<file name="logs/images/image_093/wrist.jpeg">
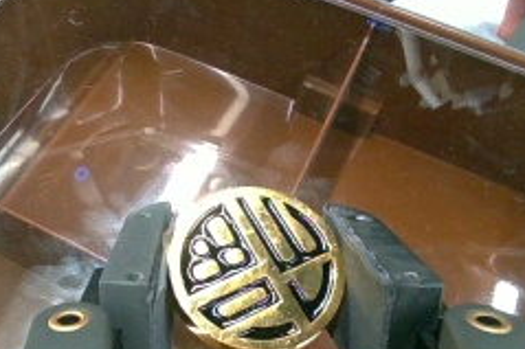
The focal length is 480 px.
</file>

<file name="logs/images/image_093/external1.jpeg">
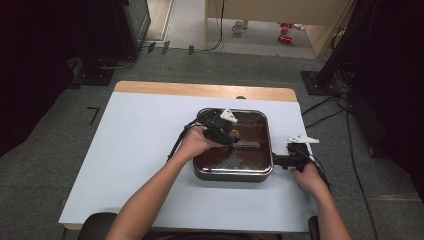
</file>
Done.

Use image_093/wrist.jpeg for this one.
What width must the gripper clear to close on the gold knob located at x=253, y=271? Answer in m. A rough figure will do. roughly 0.03 m
